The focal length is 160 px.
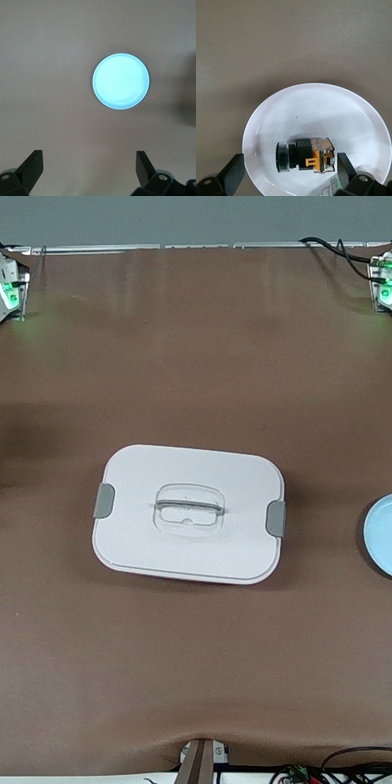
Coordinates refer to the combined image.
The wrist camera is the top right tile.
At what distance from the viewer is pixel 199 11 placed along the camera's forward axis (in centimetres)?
19.5

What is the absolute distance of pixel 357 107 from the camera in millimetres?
189

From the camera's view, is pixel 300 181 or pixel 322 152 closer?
pixel 322 152

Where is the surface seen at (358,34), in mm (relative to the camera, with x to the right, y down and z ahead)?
(74, -73, 177)

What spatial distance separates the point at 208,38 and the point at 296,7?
0.12 meters

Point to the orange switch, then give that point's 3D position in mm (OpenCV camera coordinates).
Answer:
(304, 156), at (12, 66, 177)

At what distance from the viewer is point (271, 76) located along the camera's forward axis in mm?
201

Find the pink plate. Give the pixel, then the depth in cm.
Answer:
(316,106), 19.8 cm

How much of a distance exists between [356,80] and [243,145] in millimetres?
163

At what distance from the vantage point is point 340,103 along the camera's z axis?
193 millimetres

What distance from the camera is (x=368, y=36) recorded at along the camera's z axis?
0.577ft

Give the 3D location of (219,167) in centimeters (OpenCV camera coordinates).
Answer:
(-11.3, 10.5, 24.2)

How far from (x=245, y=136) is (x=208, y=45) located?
0.12m

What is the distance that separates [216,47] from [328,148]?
18.4 cm

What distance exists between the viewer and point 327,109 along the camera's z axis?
0.20m

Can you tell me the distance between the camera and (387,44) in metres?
0.17

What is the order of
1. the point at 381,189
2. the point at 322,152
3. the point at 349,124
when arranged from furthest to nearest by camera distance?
the point at 349,124, the point at 322,152, the point at 381,189

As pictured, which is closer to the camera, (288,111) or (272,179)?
(288,111)

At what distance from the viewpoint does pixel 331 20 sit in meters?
0.18
